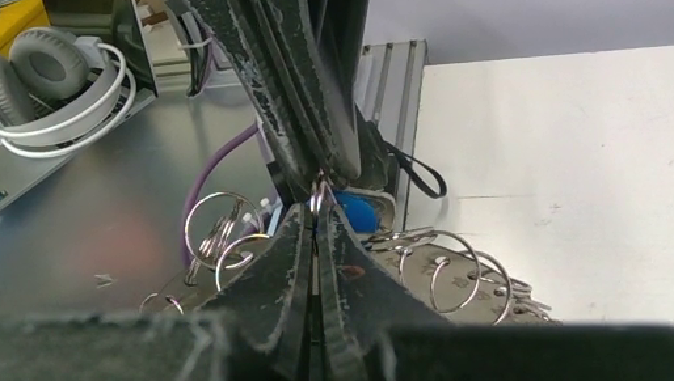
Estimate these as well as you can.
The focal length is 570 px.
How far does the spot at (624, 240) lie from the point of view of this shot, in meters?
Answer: 0.433 meters.
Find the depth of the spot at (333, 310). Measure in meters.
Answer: 0.082 meters.
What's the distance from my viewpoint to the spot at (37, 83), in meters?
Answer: 0.731 meters.
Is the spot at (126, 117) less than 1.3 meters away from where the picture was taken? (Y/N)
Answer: Y.
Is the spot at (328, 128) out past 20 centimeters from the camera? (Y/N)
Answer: N.
